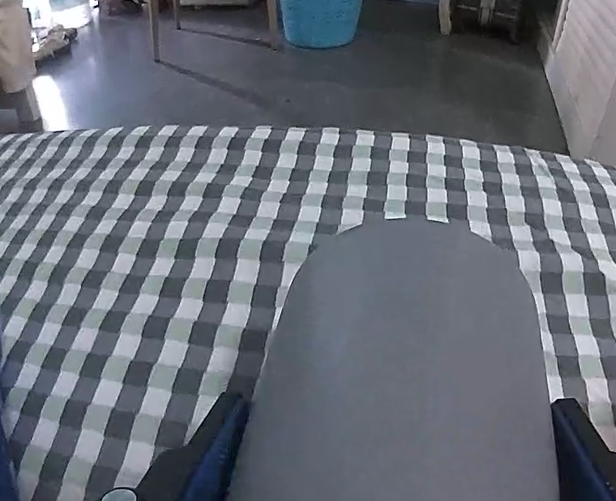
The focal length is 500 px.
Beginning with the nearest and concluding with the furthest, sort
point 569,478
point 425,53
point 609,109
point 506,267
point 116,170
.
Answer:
1. point 569,478
2. point 506,267
3. point 116,170
4. point 609,109
5. point 425,53

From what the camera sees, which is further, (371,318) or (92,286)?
(92,286)

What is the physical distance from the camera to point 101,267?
0.206 m

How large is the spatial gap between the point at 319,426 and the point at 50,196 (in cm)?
22.5

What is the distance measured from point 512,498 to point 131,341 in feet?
0.479

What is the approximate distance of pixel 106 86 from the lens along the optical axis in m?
1.643

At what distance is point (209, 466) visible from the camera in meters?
0.085

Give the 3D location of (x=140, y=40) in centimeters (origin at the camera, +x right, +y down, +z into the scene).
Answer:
(-77.3, -92.2, 200.4)

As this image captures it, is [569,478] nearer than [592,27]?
Yes

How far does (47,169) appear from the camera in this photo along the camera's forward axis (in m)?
0.267

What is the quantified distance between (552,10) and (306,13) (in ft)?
3.227

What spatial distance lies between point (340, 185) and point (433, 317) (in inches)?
6.02

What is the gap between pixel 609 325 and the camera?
0.171 meters

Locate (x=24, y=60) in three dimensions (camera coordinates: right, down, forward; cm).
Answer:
(-90.4, -58.2, 129.6)

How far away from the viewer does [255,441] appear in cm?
9.0

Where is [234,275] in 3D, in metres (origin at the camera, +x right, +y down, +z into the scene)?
(-0.029, 0.010, 0.199)

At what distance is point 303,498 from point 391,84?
1.607m

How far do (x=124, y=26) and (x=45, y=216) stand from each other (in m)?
2.388

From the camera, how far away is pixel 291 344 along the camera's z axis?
10.4 centimetres

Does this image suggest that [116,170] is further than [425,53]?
No

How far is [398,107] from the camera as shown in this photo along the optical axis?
4.692 feet

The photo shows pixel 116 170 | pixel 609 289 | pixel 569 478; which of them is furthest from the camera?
pixel 116 170

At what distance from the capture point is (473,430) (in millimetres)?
77
